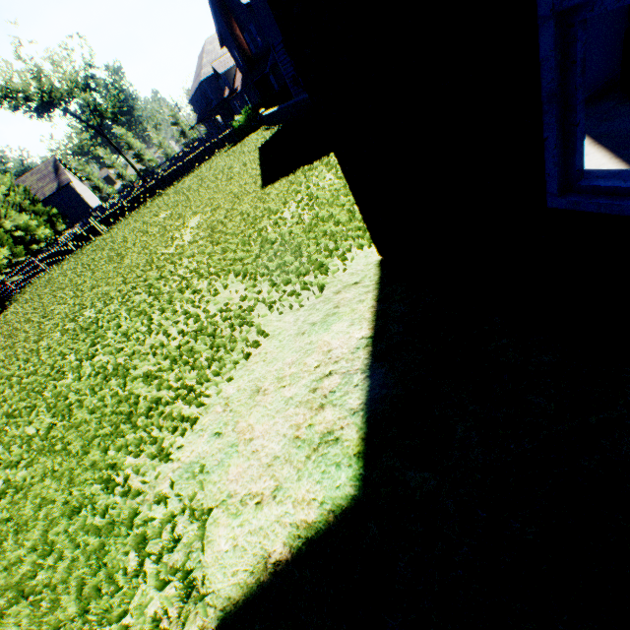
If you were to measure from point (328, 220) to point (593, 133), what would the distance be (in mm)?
3338

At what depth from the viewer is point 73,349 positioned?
22.0ft

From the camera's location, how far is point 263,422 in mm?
2732

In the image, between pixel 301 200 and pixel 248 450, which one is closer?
pixel 248 450

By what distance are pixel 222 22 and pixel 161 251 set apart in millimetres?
33046

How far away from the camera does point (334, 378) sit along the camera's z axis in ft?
8.87

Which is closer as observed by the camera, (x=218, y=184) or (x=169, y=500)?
(x=169, y=500)

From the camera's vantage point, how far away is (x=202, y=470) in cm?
266

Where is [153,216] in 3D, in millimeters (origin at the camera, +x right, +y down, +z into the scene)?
(-8386, -5123, 16312)

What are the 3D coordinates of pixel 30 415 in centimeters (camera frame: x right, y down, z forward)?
(-466, 165, 515)

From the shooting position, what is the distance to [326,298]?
3668 mm

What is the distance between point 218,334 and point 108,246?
15655mm

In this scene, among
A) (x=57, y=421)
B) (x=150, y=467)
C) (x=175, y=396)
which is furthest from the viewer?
(x=57, y=421)

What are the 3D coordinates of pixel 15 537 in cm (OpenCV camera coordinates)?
(-298, 222, 313)

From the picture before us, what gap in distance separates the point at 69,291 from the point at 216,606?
14461mm

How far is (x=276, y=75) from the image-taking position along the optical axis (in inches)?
1105

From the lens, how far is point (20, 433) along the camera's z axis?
16.0 ft

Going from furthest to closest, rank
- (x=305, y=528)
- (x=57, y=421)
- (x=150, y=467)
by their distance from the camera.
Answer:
(x=57, y=421), (x=150, y=467), (x=305, y=528)

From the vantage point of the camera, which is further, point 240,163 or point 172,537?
point 240,163

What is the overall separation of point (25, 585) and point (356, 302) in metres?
3.80

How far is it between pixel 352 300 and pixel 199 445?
207cm

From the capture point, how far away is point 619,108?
12.1 feet

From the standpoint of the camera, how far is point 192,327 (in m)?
4.72
